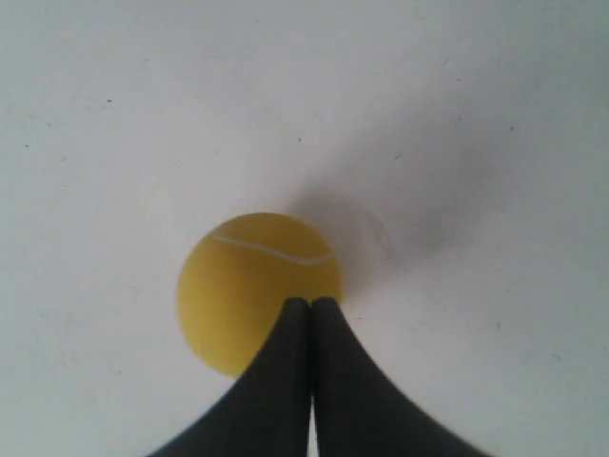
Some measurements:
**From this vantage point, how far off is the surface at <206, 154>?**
21.3 cm.

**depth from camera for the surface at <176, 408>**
20.6 cm.

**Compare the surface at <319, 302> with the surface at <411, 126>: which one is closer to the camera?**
The surface at <319, 302>.

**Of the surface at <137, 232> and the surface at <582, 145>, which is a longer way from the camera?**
The surface at <137, 232>.

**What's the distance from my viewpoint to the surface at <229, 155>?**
21.0 cm.

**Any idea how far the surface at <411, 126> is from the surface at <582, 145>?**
6.3 cm.

